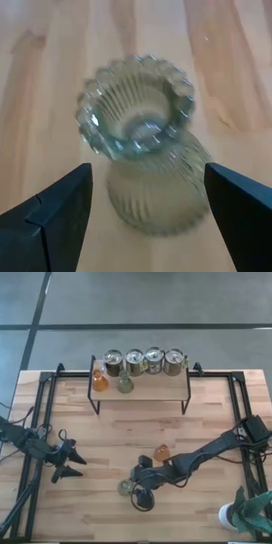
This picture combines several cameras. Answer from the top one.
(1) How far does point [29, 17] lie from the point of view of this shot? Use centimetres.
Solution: 25.9
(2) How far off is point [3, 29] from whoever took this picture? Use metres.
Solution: 0.258
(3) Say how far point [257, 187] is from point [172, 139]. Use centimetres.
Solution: 4.1
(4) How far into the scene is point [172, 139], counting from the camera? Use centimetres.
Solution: 11.1
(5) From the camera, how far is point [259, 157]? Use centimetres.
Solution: 15.2
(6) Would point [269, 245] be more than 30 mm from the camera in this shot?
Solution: yes
